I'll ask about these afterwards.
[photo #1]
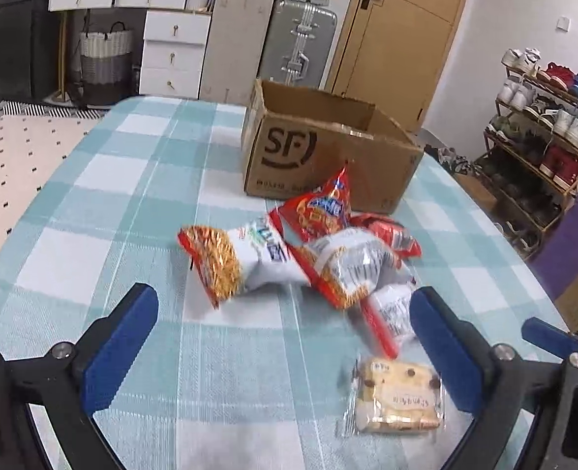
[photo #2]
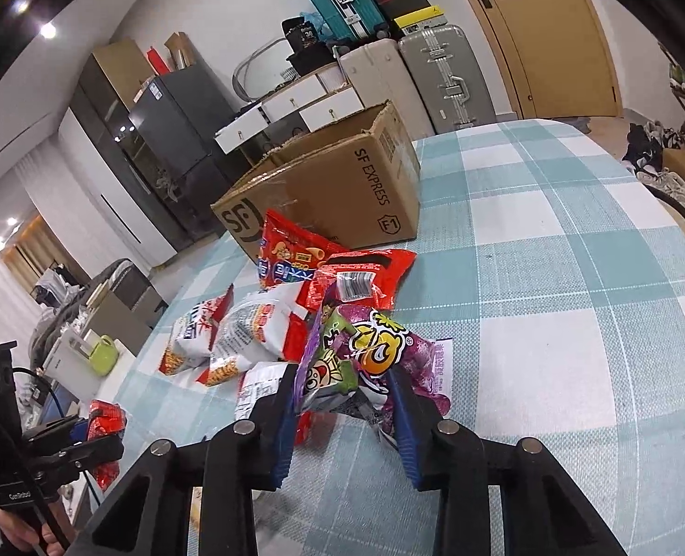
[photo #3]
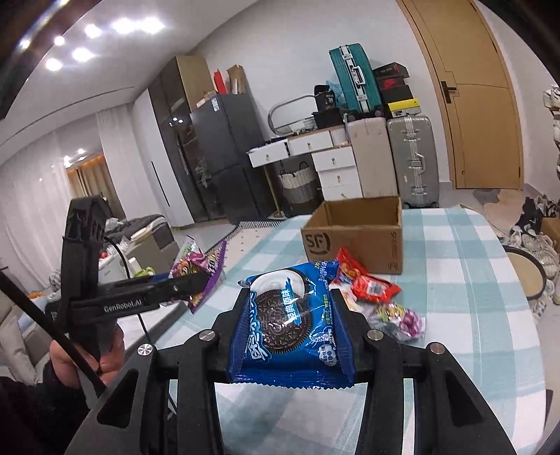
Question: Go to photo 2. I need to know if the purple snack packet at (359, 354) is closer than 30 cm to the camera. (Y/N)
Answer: Y

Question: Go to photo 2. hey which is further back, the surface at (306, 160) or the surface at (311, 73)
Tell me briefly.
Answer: The surface at (311, 73) is further.

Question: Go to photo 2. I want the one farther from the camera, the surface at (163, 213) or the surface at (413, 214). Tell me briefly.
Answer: The surface at (163, 213) sits farther back.

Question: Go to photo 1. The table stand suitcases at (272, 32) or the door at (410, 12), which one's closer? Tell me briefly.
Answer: I'd say the table stand suitcases.

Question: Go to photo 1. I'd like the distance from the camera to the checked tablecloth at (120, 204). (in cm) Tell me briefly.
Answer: The depth is 33.4 cm.

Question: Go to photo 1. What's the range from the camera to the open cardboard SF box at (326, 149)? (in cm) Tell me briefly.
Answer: It's 35.6 cm away.

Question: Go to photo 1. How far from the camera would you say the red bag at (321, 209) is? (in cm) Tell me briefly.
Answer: Somewhere near 34.5 cm.

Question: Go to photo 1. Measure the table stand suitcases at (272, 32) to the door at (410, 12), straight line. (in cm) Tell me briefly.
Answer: That's roughly 143.1 cm.

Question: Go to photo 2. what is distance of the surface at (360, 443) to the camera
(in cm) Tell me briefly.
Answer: 15.3 cm, roughly.

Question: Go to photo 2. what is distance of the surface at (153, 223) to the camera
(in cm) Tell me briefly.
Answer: I'd estimate 291.0 cm.

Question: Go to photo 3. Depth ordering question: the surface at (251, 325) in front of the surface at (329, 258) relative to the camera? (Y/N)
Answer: Y

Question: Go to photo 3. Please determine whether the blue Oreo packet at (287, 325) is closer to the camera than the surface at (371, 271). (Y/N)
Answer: Y

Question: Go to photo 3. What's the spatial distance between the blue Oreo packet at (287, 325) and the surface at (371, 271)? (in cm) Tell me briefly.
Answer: Roughly 39.8 cm in a straight line.

